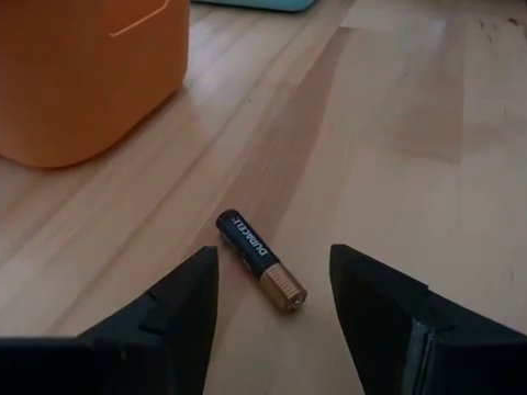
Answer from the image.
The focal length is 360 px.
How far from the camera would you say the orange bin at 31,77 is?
Around 12.7 cm.
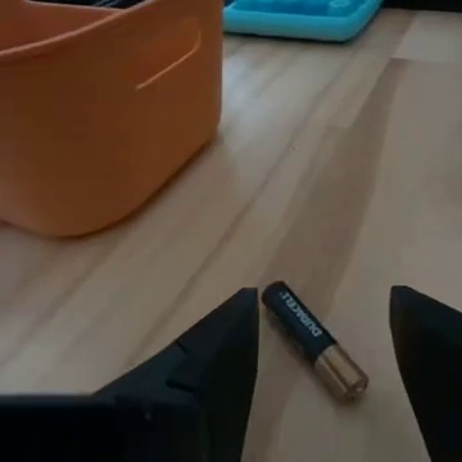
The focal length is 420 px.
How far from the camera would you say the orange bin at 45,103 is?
Around 12.2 cm.
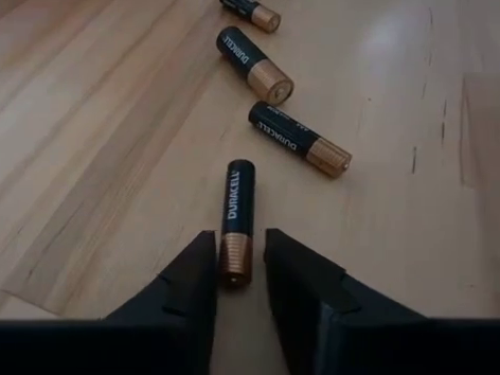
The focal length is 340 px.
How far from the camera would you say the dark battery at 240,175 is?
Around 11.8 cm.
